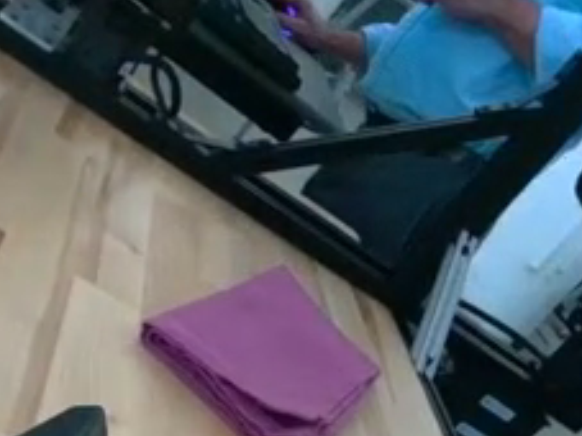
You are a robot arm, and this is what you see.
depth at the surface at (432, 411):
69cm
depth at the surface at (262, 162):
83cm
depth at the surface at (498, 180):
81cm
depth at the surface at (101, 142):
67cm
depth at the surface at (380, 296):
86cm
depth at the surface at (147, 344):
48cm
